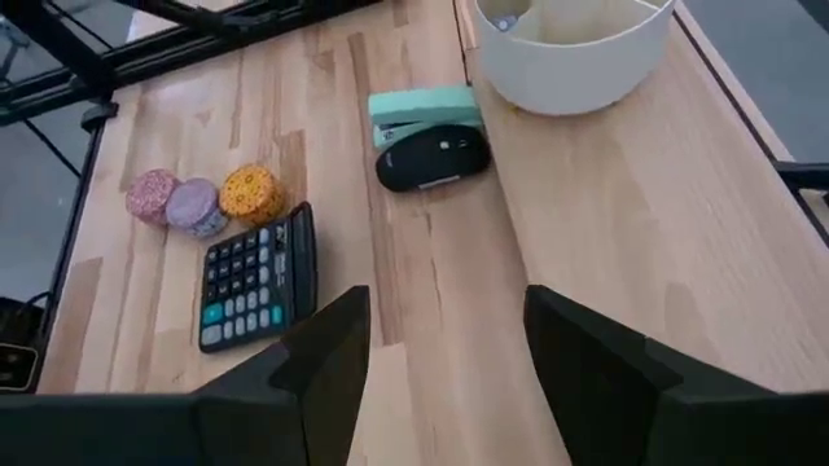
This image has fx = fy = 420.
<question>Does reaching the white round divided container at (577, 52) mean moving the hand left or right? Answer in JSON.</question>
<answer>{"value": "right"}</answer>
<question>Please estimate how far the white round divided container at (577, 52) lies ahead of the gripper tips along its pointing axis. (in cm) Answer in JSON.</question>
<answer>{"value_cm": 21.7}</answer>
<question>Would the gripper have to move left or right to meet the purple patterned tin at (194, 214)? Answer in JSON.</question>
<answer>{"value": "left"}</answer>
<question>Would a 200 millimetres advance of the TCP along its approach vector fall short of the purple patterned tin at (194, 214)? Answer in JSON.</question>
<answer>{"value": true}</answer>
